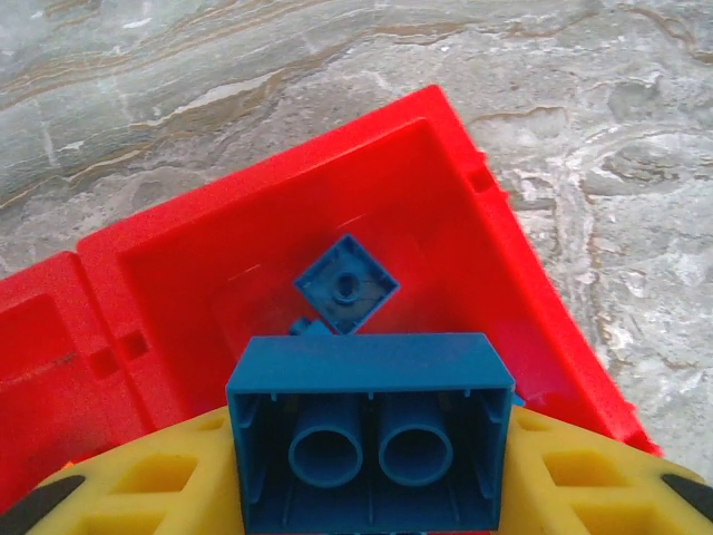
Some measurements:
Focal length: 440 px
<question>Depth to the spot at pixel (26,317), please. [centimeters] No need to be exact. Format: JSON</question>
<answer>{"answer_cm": 13}</answer>
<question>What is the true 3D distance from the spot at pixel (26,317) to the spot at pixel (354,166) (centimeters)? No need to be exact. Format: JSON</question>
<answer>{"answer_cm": 11}</answer>
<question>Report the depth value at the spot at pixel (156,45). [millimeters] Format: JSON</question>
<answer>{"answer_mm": 219}</answer>
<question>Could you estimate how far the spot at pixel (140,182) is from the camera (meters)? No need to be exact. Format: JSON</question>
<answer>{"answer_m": 0.21}</answer>
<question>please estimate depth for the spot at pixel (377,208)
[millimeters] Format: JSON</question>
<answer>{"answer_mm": 198}</answer>
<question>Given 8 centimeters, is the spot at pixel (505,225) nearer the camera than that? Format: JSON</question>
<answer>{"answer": false}</answer>
